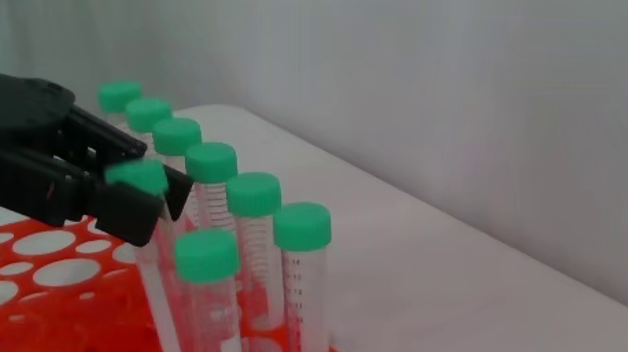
Operator: For a two-finger grasp, how wide is the green cap seen at (302, 225)?
Robot: ~2.0 centimetres
Operator: What's the camera depth reading for the green cap seen at (302, 225)?
Robot: ~29.3 centimetres
